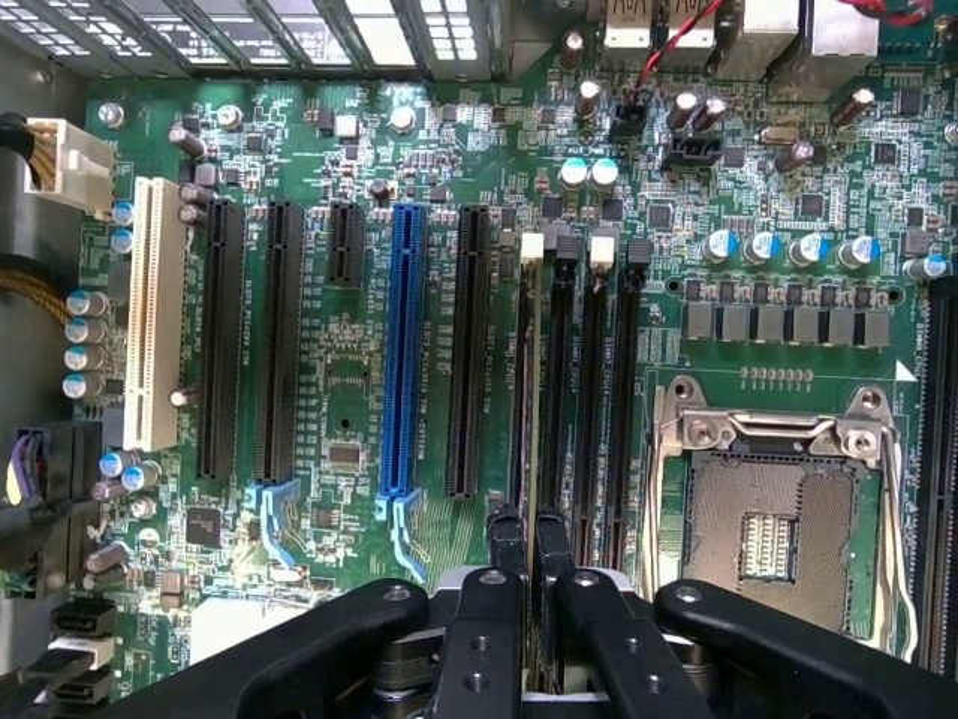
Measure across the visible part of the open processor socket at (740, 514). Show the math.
Actual span ≈ 7.6 cm
Edge pixels: (645, 509), (901, 523)
Span in pixels = √((901 − 645)² + (523 − 509)²) = 256 px
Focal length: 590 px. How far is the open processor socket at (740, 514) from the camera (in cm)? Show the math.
Distance from the camera = focal length × actual span / span in pixels = 590 × 7.6 / 256 = 17.5 cm
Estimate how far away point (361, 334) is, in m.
0.192
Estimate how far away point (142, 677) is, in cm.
20.0
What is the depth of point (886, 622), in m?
0.177
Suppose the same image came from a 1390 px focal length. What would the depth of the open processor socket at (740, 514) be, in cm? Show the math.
Distance from the camera = focal length × actual span / span in pixels = 1390 × 7.6 / 256 = 41.3 cm
